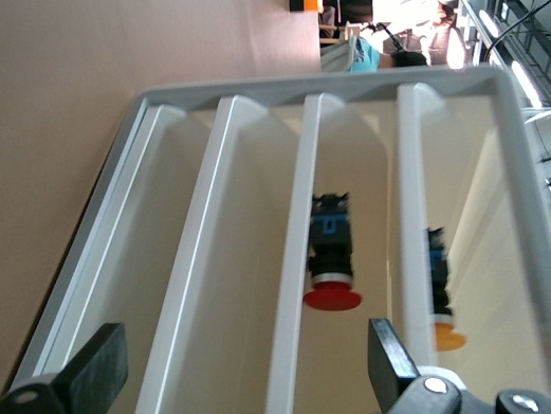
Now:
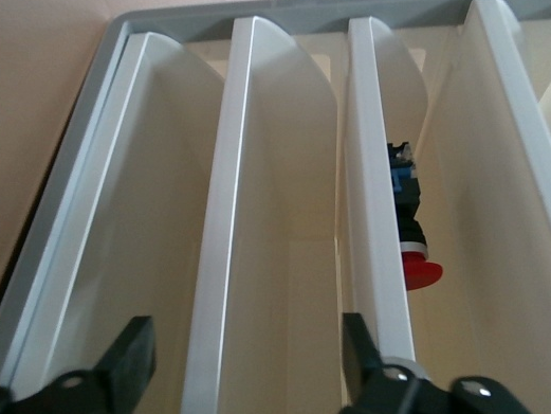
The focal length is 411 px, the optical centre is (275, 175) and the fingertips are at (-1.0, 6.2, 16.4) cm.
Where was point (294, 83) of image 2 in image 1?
[271, 140]
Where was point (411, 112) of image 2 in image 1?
[368, 165]
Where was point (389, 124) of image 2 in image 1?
[343, 176]
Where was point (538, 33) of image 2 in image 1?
[464, 106]
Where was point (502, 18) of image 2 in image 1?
[415, 103]
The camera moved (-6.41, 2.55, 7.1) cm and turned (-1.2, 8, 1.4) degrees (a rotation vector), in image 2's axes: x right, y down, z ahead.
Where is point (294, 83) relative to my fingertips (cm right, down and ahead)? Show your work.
Same point in image 1: (271, 140)
Lens distortion: small
Without the rotation = (271, 140) rotated by (1.2, -8, -1.4) degrees = (212, 132)
Disparity in x = 212 - 294 = -82 px
Pixels from centre = 212 - 275 = -63 px
Depth = (focal length * move right - pixels from centre * move ahead) / disparity = (411 * (-6.41) - (-63) * 7.1) / (-82) = (-2634.51 - (-447.3)) / (-82) = -2187.21 / (-82) = 26.7 cm
Right of the camera = (x - centre x) * depth / focal length = (294 - 275) * 26.7 / 411 = 1.2 cm
Down from the camera = (y - centre y) * depth / focal length = (83 - 175) * 26.7 / 411 = -6.0 cm
From the fingertips = (right, down, depth) - fingertips = (1.2, -6.0, 26.7) - (-1.0, 6.2, 16.4) = (2.2, -12.2, 10.3) cm
Would closing now pinch that exact spot? no
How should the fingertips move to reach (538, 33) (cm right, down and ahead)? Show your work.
Same point in image 1: (464, 106)
Lens distortion: small
Without the rotation = (464, 106) rotated by (1.2, -8, -1.4) degrees = (397, 97)
Disparity in x = 397 - 538 = -141 px
Pixels from centre = 397 - 275 = 122 px
Depth = (focal length * move right - pixels from centre * move ahead) / disparity = (411 * (-6.41) - 122 * 7.1) / (-141) = (-2634.51 - 866.2) / (-141) = -3500.71 / (-141) = 24.8 cm
Right of the camera ≈ 16.1 cm
Down from the camera ≈ -8.6 cm
From the fingertips = (right, down, depth) - fingertips = (16.1, -8.6, 24.8) - (-1.0, 6.2, 16.4) = (17.1, -14.8, 8.4) cm
Would closing now pinch that exact spot? no
